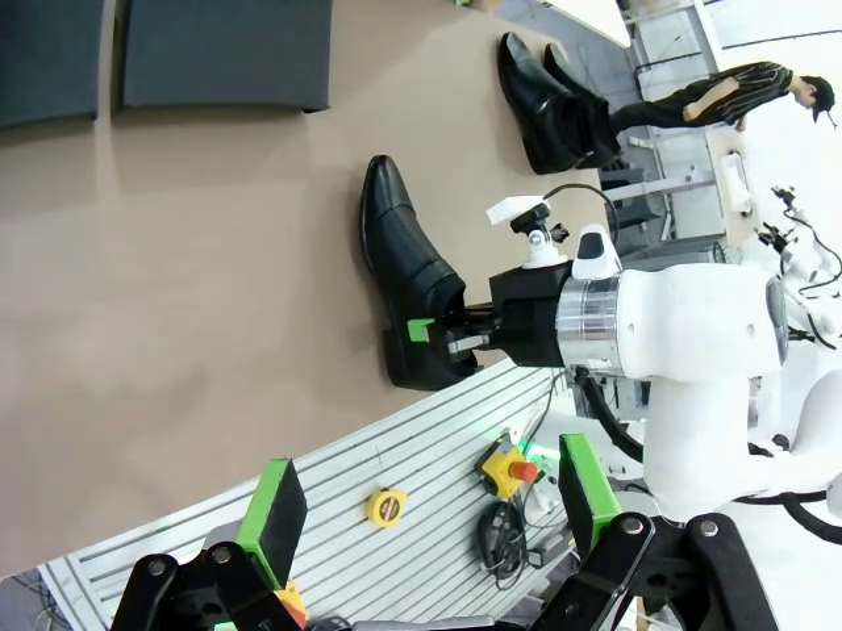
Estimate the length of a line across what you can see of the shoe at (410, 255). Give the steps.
Real span ≈ 27.1 cm
Edges: (390, 157), (439, 389)
Span in the image = sqrt((439 - 390)^2 + (389 - 157)^2) = 237 px
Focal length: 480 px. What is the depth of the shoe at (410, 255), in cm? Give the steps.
Depth = focal length * real span / span in the image = 480 * 27.1 / 237 = 54.9 cm
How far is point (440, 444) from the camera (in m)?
0.814
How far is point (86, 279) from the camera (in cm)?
35.2
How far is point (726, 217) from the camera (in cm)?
185.8
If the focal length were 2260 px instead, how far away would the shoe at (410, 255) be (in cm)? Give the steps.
Depth = focal length * real span / span in the image = 2260 * 27.1 / 237 = 258.4 cm
